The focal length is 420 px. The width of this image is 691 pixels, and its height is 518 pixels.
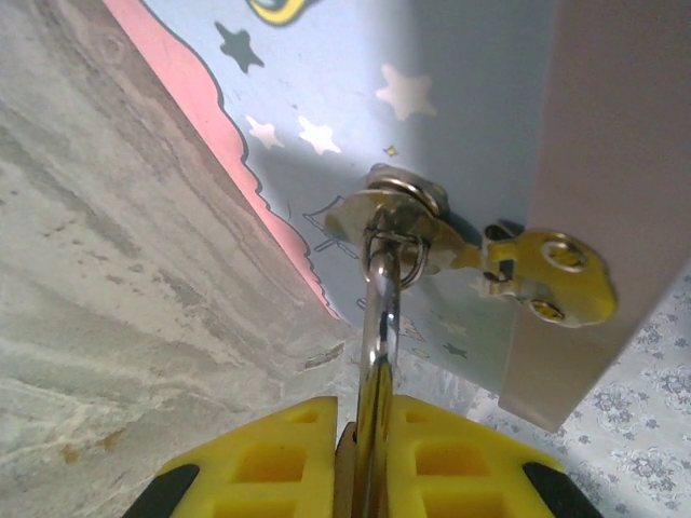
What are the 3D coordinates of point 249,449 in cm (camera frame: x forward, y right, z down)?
(6.9, -1.5, 3.1)

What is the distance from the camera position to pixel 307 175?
0.265 feet

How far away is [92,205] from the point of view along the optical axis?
6.8cm

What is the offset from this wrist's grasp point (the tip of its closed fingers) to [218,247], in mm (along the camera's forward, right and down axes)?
(2, -30, -37)

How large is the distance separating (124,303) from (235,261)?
1.11 inches

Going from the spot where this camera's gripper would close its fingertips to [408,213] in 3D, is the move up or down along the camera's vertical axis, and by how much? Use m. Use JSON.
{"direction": "up", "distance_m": 0.042}

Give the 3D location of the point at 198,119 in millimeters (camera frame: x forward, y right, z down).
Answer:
(78, -27, -26)

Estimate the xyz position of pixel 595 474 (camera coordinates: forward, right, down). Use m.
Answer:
(0.527, 0.317, 0.270)

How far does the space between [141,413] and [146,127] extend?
62 mm

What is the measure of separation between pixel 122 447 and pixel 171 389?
0.015m

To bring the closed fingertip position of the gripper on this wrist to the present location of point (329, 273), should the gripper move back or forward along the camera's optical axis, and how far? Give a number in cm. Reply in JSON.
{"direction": "forward", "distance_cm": 2.2}

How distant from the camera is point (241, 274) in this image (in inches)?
4.14

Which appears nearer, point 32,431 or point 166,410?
point 32,431

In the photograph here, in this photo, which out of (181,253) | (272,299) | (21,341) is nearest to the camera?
(21,341)

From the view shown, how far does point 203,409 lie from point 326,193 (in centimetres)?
6.9

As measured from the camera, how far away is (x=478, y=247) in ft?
0.232

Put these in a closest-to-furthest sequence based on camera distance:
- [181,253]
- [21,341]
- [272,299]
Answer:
[21,341], [181,253], [272,299]

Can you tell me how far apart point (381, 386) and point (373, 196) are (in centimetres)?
3.1

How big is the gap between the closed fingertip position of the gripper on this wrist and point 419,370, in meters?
0.192

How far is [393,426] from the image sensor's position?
0.242 feet

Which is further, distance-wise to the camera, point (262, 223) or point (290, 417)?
point (262, 223)

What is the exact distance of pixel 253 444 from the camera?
0.227 feet

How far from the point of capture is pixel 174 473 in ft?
0.198

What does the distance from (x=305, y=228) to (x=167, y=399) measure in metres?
0.052

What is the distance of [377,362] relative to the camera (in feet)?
0.227

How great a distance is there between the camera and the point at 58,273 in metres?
0.067

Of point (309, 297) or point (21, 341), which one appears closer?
point (21, 341)
